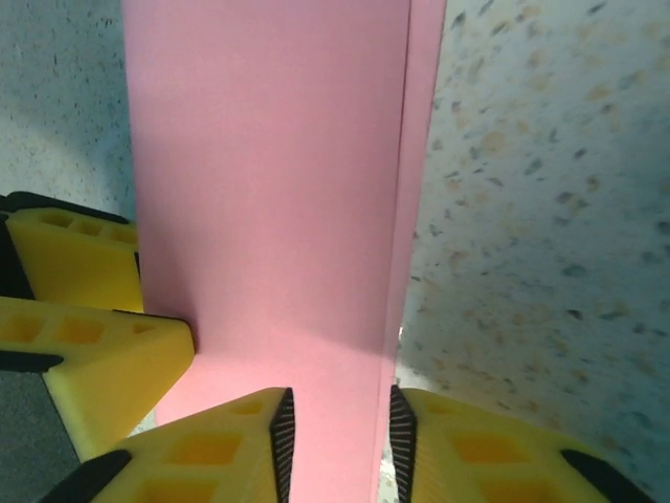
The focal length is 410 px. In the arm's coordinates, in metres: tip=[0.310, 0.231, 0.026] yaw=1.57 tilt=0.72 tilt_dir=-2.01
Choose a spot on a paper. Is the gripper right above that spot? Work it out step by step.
Paper: at (273, 189)
Spot straight below the gripper: (381, 380)
Offset right in the image ≈ -0.025 m
Offset up in the image ≈ 0.049 m
Image right, in the arm's axes = (cos(yaw), sin(yaw)) = (cos(1.57), sin(1.57)) = (0.001, 1.000)
Image up, in the arm's axes = (-sin(yaw), cos(yaw)) = (-1.000, 0.001)
Move = offset right × image right + offset up × image up = -0.025 × (0.001, 1.000) + 0.049 × (-1.000, 0.001) = (-0.049, -0.025) m
New position = tip + move = (0.310, 0.231) + (-0.049, -0.025) = (0.261, 0.206) m
Length of the move = √((-0.049)² + (-0.025)²) = 0.055 m
Lined up (within 0.02 m)? 0.055 ≥ 0.02, so no
